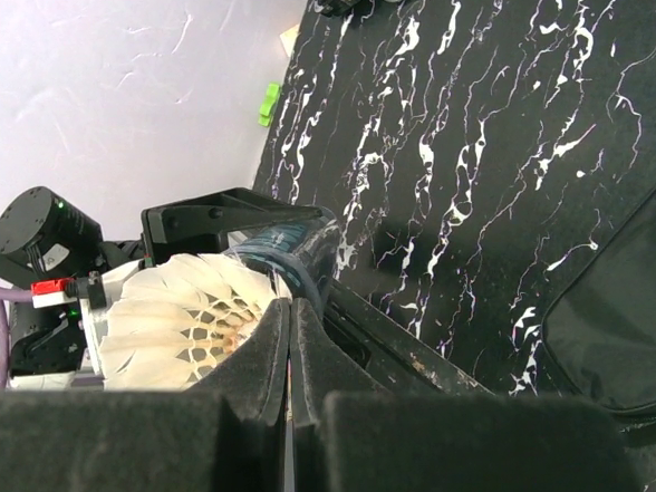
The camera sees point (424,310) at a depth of 491 millimetres.
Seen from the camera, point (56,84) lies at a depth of 608 millimetres.
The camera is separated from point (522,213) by 423 millimetres.
